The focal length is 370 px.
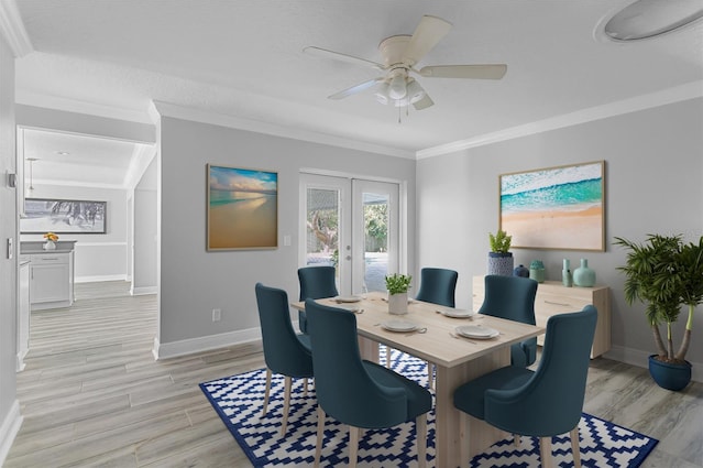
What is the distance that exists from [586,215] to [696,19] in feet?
6.43

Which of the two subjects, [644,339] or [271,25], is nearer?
[271,25]

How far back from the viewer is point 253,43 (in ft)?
8.15

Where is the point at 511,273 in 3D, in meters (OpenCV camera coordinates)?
(1.78, 0.44, 4.14)

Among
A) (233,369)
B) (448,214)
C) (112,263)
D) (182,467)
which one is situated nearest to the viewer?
(182,467)

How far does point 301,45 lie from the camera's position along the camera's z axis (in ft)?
8.23

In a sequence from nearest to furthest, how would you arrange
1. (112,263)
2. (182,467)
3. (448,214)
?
1. (182,467)
2. (448,214)
3. (112,263)

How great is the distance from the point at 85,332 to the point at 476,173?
5.37 meters

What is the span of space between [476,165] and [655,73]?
83.3 inches

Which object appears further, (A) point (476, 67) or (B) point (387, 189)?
(B) point (387, 189)

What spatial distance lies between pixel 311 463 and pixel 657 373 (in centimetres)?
284

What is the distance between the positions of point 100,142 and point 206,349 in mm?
3365

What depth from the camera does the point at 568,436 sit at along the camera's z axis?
2299mm

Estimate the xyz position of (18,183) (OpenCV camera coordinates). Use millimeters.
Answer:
(-2678, -408, 2973)

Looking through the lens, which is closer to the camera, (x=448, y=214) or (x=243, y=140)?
(x=243, y=140)

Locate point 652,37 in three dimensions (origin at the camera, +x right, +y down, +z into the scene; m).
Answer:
(1.94, -1.26, 2.38)

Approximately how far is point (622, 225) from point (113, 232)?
10446 mm

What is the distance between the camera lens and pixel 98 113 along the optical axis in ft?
12.3

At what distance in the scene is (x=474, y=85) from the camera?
3157mm

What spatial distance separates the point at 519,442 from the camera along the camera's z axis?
223 centimetres

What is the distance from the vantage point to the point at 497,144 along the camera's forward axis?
4.63 metres

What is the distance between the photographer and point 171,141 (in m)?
3.72

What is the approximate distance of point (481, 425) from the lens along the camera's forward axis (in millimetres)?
2112
